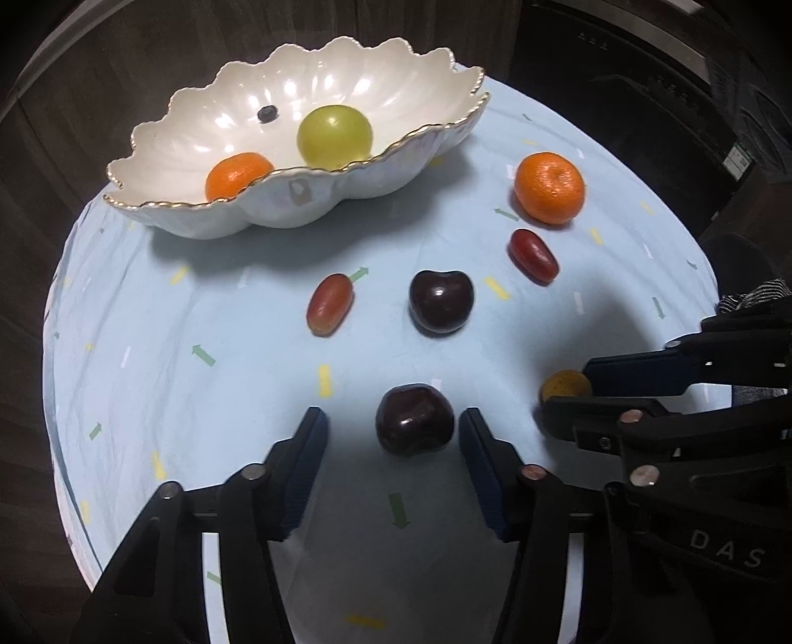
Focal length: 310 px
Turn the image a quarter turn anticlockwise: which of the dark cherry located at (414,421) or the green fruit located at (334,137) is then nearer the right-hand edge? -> the dark cherry
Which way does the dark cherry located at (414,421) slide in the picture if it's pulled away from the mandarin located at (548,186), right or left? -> left
